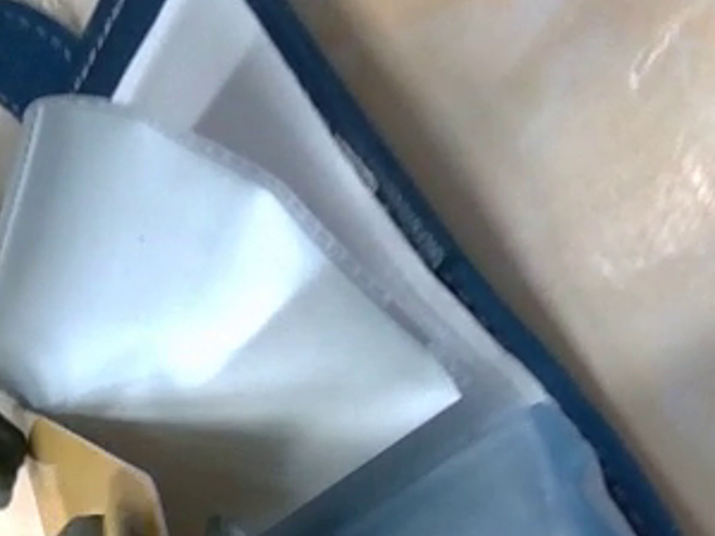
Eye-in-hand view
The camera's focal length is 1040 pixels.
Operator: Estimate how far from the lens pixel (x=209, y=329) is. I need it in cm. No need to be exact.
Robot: 14 cm
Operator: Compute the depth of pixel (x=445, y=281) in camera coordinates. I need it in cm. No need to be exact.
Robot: 12 cm
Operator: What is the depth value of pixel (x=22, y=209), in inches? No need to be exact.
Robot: 6 in
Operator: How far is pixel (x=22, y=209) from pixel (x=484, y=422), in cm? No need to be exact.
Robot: 8 cm
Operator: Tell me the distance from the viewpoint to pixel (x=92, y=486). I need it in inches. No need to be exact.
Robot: 6 in
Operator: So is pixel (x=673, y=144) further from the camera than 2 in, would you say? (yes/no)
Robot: Yes
